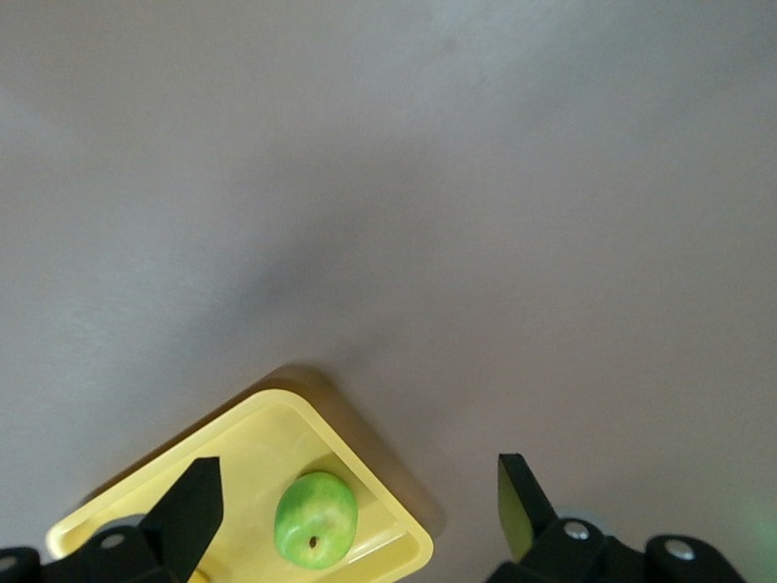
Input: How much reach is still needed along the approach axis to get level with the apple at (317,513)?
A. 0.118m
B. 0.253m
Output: B
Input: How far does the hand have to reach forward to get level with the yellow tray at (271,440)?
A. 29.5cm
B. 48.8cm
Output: A
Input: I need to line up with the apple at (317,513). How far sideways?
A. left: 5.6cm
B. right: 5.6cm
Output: A
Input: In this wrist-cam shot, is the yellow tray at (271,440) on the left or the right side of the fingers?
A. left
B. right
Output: A
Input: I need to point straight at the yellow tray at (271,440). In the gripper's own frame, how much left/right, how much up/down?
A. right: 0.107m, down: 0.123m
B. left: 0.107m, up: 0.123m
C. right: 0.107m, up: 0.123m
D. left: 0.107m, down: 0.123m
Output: D
